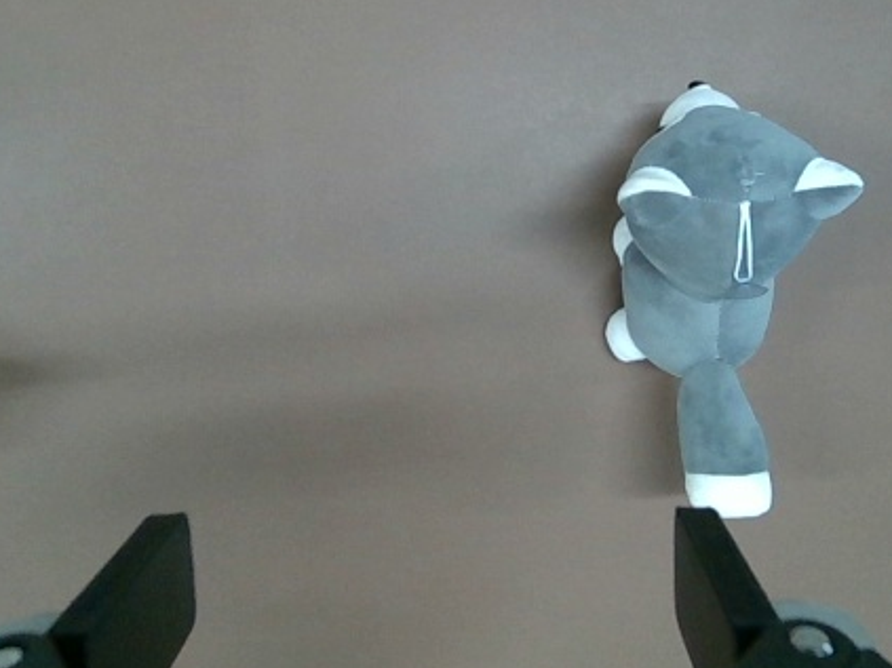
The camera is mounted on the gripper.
In the camera on the hand, the toy at (724,194) is how much up or down from the gripper center line (inches)? -> up 1.7 inches
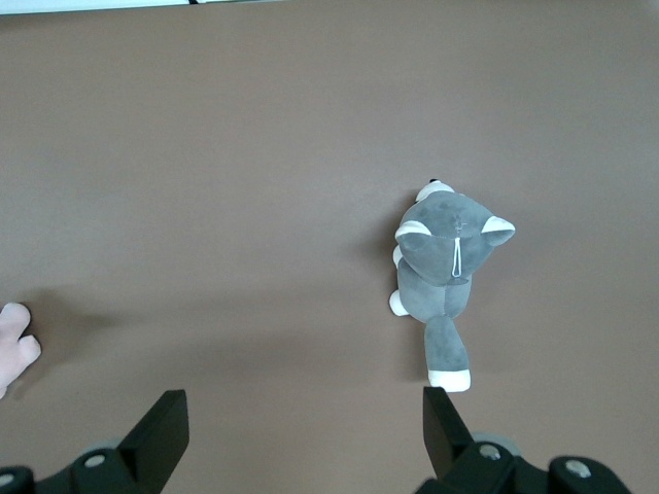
In the camera on the hand, the toy at (447,234) is how much up or down from the gripper center line (inches)? -> up 1.7 inches
